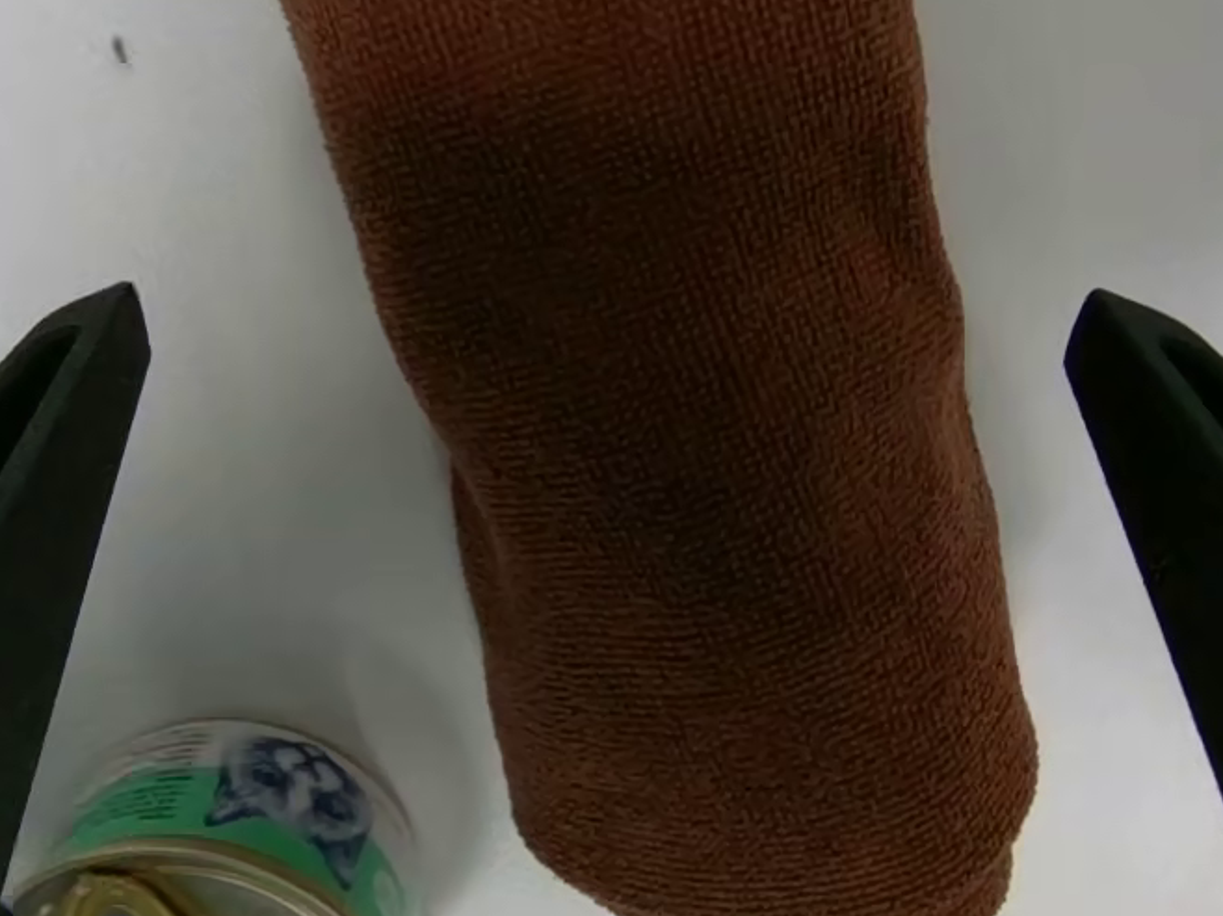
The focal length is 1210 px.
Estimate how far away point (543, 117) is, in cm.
11.8
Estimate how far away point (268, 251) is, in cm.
17.4
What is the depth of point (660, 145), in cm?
11.8
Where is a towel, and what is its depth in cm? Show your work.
Position in the image: (657, 318)
Endpoints: (403, 371), (948, 262)
Span in the image = sqrt((948 - 403)**2 + (371 - 262)**2) = 556 px
Physical span ~ 6.0 cm
Depth = focal length * physical span / span in the image = 1210 * 6.0 / 556 = 13.1 cm
